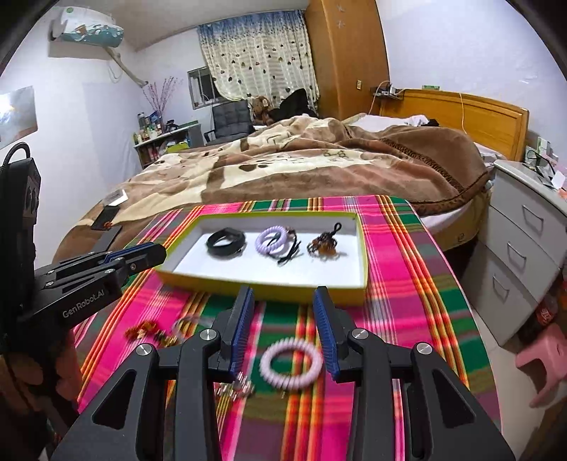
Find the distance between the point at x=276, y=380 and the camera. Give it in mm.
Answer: 158 mm
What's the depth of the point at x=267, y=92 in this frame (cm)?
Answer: 218.1 cm
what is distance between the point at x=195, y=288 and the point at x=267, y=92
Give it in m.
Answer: 2.624 m
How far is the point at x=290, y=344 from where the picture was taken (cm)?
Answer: 19.1 cm
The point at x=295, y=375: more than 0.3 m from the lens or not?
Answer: No
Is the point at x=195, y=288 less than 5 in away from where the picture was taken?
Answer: No
